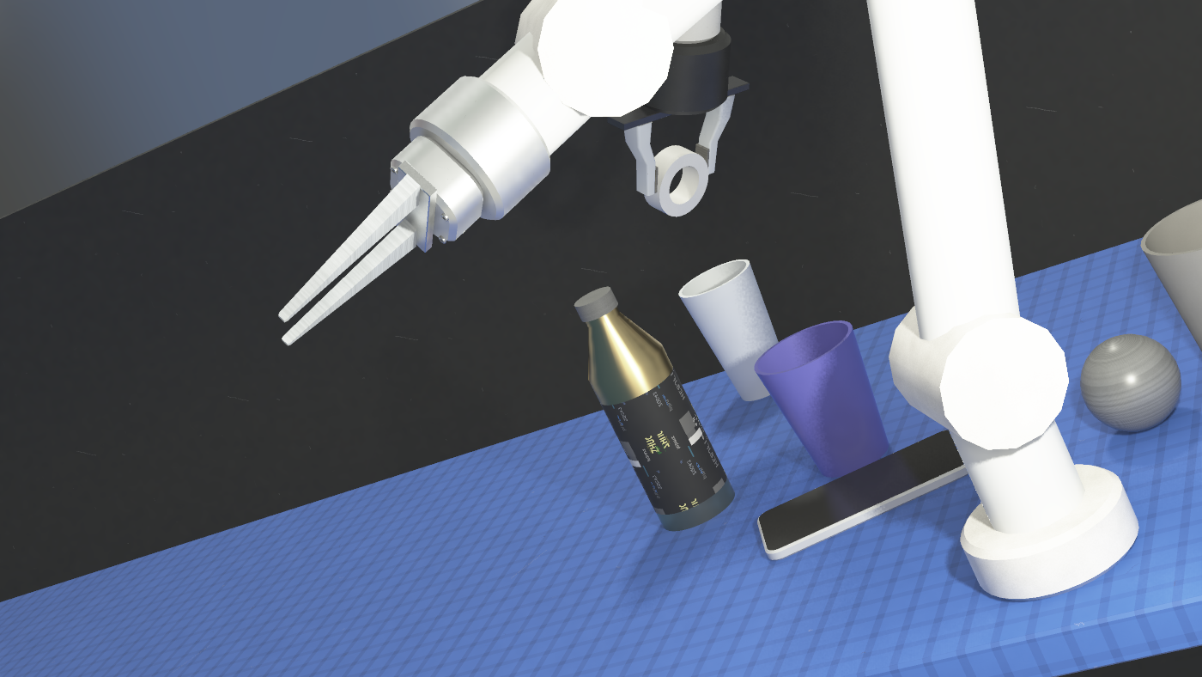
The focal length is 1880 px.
| range delta the spot at pixel (380, 429) minus the cup at (826, 396) | 3ft |
| depth at the bottle at (652, 417) | 5ft |
| the spot at pixel (890, 137)-to-spot at pixel (610, 414) depth gap | 1ft |
| range delta the spot at pixel (431, 45) minus the spot at pixel (1007, 570) | 3ft |
| camera-nearest of the spot at pixel (1187, 339) and the spot at pixel (1138, 551) | the spot at pixel (1138, 551) |
| the cup at (826, 396) / the spot at pixel (431, 45) distance | 3ft |
